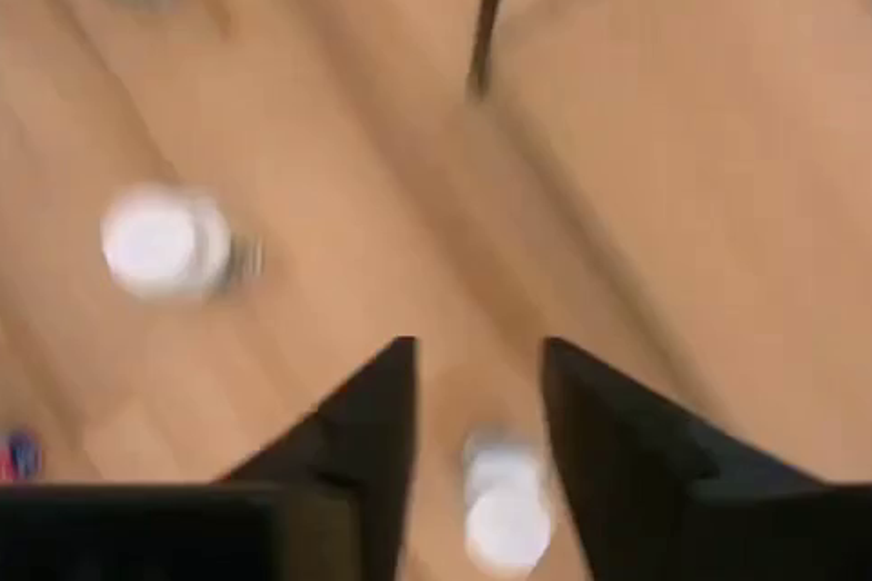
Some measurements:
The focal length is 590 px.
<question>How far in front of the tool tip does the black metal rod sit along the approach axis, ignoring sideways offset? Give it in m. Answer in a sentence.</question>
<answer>To be level with the black metal rod, the gripper must still advance 0.231m.</answer>
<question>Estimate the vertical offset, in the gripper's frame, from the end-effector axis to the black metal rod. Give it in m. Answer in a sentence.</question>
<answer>The end-effector-frame vertical offset from the gripper line to the black metal rod comes out to 0.056m up.</answer>
